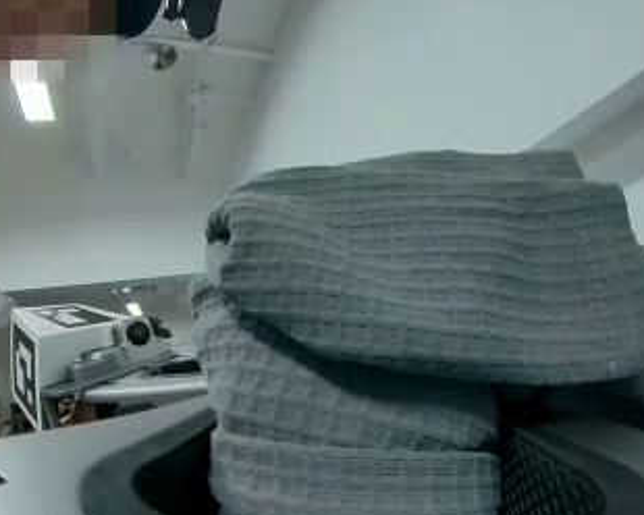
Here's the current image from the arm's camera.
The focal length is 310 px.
I need to know which is nearer the camera, the spot at pixel 634,115 or the spot at pixel 462,125.
[A] the spot at pixel 462,125
[B] the spot at pixel 634,115
B
Measure the straight-line distance from the spot at pixel 204,171 to the spot at pixel 462,125.
[A] 135.7cm
[B] 284.9cm
B
Let me know how far beyond the spot at pixel 244,295 the spot at pixel 204,171 sits along the viewing direction.
[A] 114.7cm
[B] 185.7cm
[C] 486.8cm
[D] 300.7cm
D
Estimate the depth separation of the spot at pixel 104,179 relative to the spot at pixel 387,117.
[A] 175.9cm
[B] 317.5cm
[C] 97.5cm
[D] 54.0cm
A
From where this photo was taken, how far away is the spot at pixel 210,160?
[A] 294.5cm
[B] 186.5cm
A
